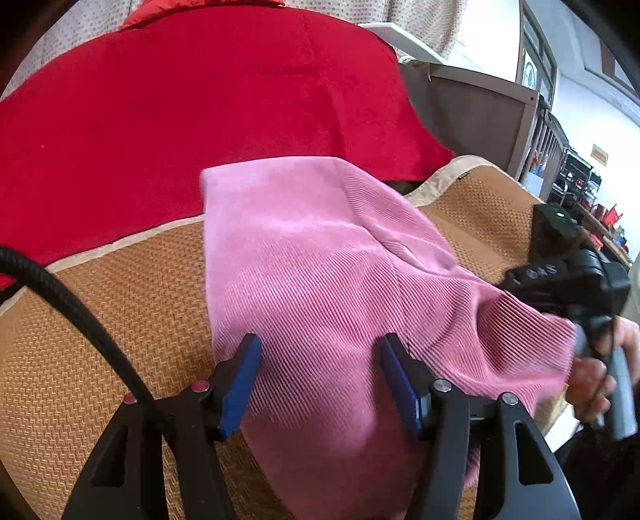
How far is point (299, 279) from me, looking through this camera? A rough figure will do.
0.14 m
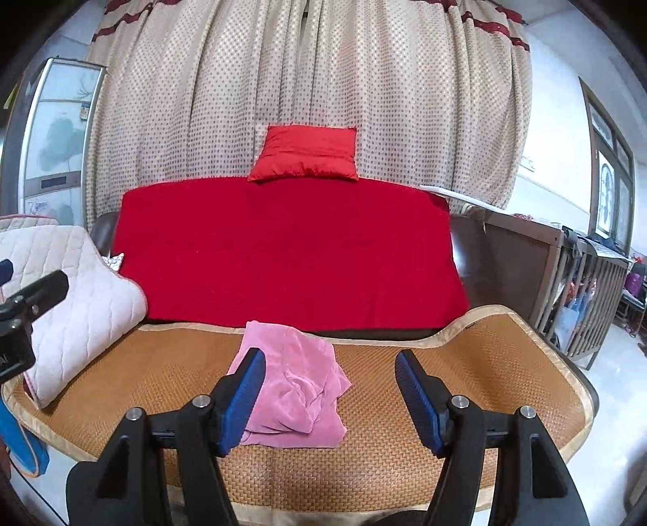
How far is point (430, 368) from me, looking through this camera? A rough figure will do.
0.62 m
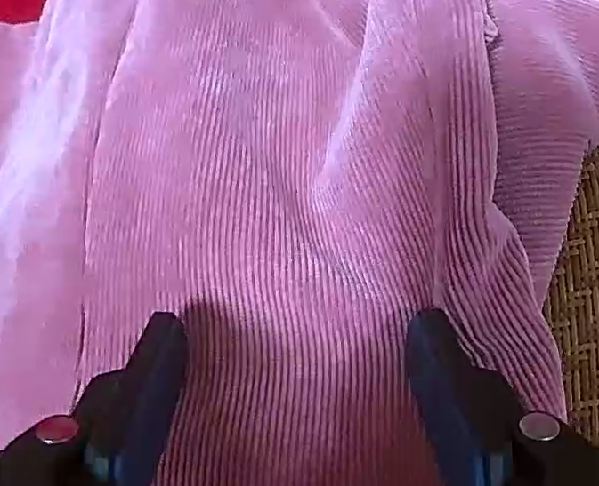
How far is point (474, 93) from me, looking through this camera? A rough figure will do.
0.12 m
